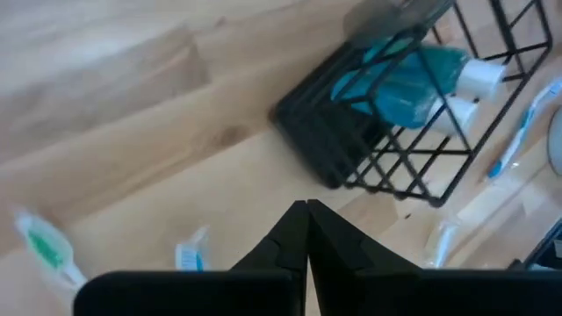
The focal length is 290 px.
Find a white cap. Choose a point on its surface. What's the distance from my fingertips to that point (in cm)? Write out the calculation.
Where the fingertips would meet: pixel (309, 210), depth ≈ 11.0 cm
White cap: pixel (480, 78), depth ≈ 17.4 cm
Ahead = object depth - fingertip depth = 17.4 - 11.0 = 6.4 cm
Right of the fingertips ≈ 11.2 cm
Down from the fingertips ≈ -7.0 cm
Straight-line distance = √(ahead² + right² + down²) = √(6.4² + 11.2² + (-7.0)²) = 14.7 cm
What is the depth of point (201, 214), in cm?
19.1
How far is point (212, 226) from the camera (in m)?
0.195
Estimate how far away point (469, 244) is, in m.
0.331
